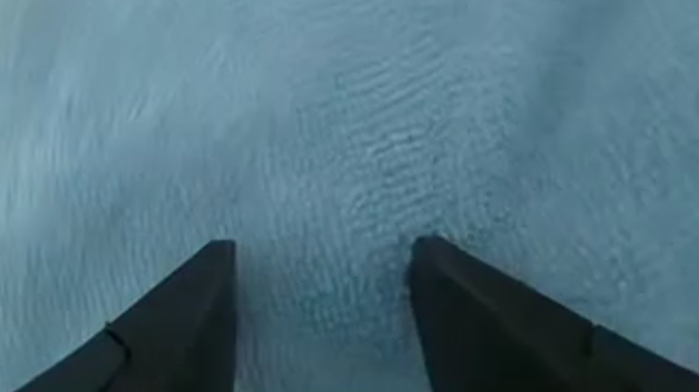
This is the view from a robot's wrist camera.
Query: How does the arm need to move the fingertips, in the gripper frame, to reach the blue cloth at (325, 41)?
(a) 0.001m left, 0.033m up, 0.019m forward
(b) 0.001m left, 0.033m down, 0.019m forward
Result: a
